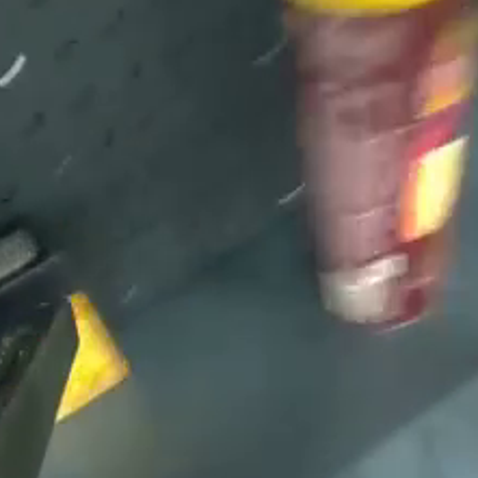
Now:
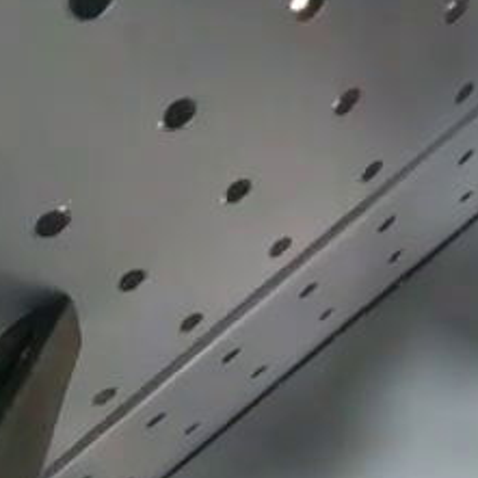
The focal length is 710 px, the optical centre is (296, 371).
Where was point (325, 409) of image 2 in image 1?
[221, 285]
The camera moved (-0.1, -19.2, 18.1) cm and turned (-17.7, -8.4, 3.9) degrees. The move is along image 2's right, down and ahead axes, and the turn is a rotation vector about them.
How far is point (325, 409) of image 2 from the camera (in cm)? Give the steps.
Same point in image 1: (221, 285)
Lens distortion: small
Corrected for the turn = (221, 285) rotated by (17.7, 8.4, -3.9) degrees = (310, 49)
Parallax in y = 49 - 409 = -360 px
Pixels from centre = 49 - 371 = -322 px
Depth = (focal length * move down - pixels from centre * move ahead) / parallax = (710 * (-19.2) - (-322) * 18.1) / (-360) = (-13632 - (-5828.2)) / (-360) = -7803.8 / (-360) = 21.7 cm
